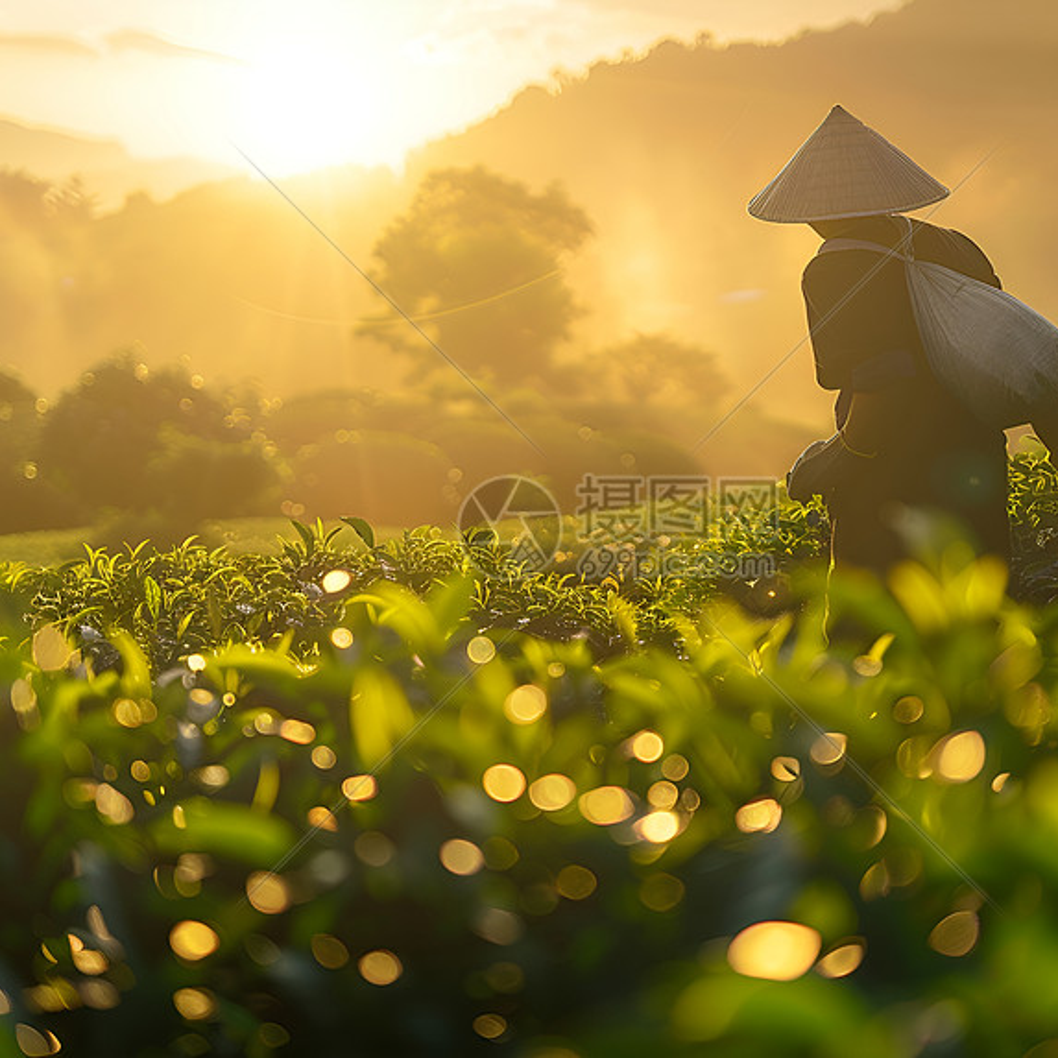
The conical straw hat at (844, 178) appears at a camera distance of 3.34 m.
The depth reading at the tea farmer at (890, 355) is 3.31 m.
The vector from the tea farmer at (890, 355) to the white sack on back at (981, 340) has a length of 0.18 m.
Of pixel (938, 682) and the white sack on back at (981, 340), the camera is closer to pixel (938, 682).
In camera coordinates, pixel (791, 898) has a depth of 1.87 m.
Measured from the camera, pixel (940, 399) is 3.37 m away.
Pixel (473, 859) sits 1.95 m from the camera.
